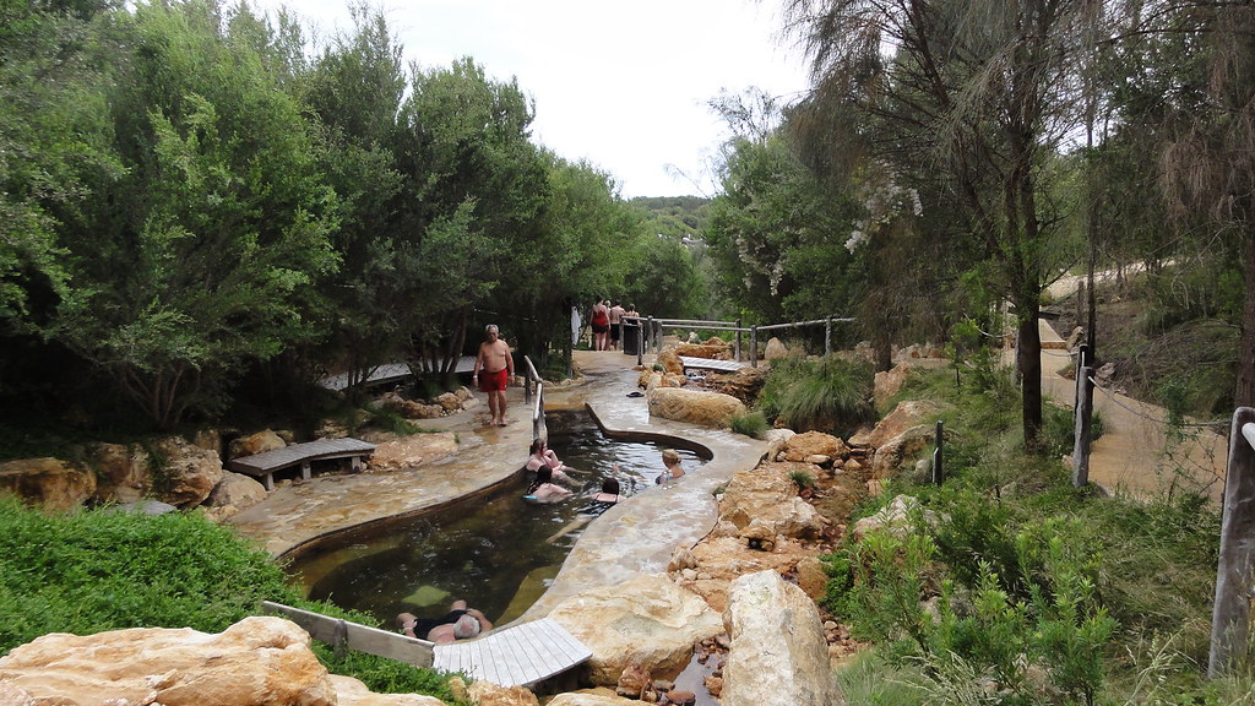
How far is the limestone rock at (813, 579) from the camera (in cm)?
495.3
